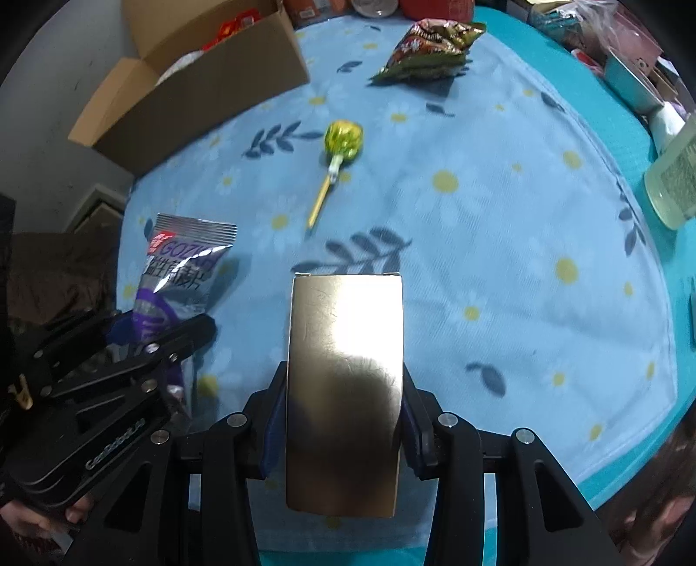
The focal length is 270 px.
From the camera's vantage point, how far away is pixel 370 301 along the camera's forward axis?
0.09 metres

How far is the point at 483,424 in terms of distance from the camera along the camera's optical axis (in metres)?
0.11

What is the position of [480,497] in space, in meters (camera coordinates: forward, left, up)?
(0.043, -0.032, -0.046)

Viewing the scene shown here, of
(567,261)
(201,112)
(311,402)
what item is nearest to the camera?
(311,402)

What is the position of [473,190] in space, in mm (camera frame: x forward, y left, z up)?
(136, -77, 63)

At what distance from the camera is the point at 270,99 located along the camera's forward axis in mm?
198

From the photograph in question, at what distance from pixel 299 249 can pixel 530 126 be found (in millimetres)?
193

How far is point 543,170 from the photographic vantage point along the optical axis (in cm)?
12.6

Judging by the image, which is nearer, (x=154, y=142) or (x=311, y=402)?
(x=311, y=402)

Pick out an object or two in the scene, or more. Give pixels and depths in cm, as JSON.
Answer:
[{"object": "gold box", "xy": [344, 370], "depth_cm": 9.0}]

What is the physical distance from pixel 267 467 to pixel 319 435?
27mm

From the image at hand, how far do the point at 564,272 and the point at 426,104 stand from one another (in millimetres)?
151

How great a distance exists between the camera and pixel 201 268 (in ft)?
0.41

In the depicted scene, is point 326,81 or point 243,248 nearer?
point 243,248

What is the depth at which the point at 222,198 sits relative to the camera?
18.0 centimetres

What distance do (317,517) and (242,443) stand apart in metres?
0.10

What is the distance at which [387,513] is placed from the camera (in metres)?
0.08

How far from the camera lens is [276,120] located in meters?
0.19
